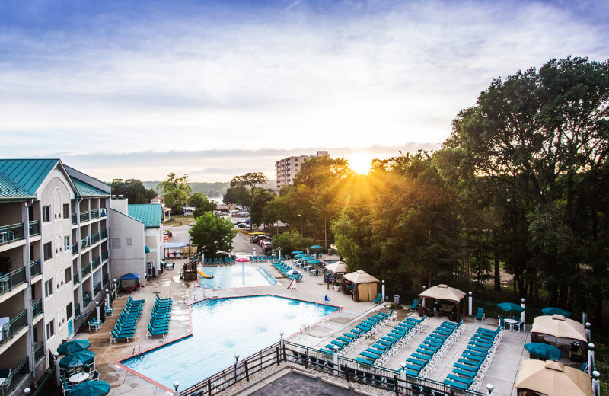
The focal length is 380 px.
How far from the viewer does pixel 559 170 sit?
22.4 m

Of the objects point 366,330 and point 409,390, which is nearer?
point 409,390

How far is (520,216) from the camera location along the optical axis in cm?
2984

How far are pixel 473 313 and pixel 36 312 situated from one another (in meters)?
26.3

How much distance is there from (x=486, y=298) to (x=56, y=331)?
3061 centimetres

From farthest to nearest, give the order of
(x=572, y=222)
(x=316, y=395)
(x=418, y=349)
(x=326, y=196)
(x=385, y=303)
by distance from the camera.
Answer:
(x=326, y=196) > (x=385, y=303) > (x=572, y=222) > (x=418, y=349) > (x=316, y=395)

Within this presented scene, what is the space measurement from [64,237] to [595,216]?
3367 cm

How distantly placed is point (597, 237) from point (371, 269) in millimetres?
16314

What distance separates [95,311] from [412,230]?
2385 cm

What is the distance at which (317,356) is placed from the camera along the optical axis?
19.3m

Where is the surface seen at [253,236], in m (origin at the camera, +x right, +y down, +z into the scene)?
(-9.81, 7.34, 71.81)

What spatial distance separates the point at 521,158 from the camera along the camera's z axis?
23266 millimetres

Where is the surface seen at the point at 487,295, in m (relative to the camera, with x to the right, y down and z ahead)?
(15.80, 8.37, 32.47)

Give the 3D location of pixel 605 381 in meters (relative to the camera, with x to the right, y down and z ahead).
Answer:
(13.31, 8.13, 16.64)

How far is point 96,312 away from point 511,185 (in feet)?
99.7

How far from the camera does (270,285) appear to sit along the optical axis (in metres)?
35.9

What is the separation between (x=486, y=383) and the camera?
1662cm

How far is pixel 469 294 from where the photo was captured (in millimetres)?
25766

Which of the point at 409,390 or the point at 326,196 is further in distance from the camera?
the point at 326,196

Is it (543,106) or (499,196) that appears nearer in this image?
(543,106)

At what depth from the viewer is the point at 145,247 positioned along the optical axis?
118 feet

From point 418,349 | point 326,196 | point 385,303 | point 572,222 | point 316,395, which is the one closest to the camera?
point 316,395

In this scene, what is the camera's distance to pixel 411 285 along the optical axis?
31422mm
